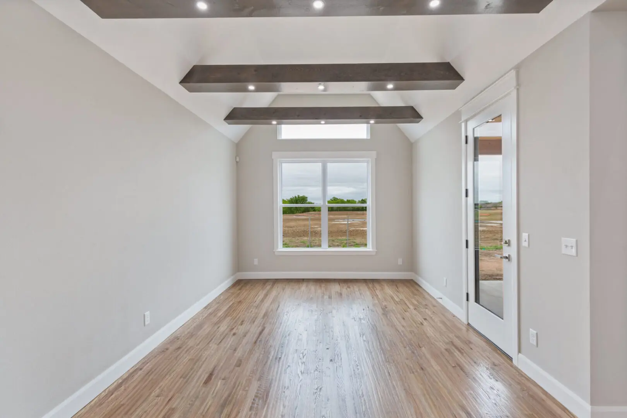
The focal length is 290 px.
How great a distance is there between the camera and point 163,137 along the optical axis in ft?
9.94

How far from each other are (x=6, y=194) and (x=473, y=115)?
12.6 ft

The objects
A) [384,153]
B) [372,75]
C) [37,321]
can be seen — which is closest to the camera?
[37,321]

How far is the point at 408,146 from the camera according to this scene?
543 centimetres

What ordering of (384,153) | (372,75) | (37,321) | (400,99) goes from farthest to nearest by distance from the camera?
1. (384,153)
2. (400,99)
3. (372,75)
4. (37,321)

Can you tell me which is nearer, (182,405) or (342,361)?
(182,405)

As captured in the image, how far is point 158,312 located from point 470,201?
11.6 feet

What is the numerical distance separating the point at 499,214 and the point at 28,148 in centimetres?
358

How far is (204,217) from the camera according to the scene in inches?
160

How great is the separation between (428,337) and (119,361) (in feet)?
9.40

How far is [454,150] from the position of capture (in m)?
3.66

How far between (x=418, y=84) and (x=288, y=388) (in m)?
3.06

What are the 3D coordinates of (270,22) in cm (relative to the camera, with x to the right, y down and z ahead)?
(-43, -188, 293)

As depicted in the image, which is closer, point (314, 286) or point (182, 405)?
point (182, 405)

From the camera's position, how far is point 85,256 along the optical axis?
6.73 ft

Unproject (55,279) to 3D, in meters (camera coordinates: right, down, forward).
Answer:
(-1.62, 0.44, 1.83)

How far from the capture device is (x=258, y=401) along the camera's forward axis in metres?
2.04

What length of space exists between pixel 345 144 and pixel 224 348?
3.95 metres

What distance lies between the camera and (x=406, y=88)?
3.12m

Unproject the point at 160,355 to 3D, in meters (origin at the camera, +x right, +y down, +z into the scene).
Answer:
(-1.43, 1.36, 2.72)

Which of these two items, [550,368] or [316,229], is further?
[316,229]

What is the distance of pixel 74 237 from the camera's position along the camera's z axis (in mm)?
1965

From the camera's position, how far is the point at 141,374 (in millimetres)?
2406
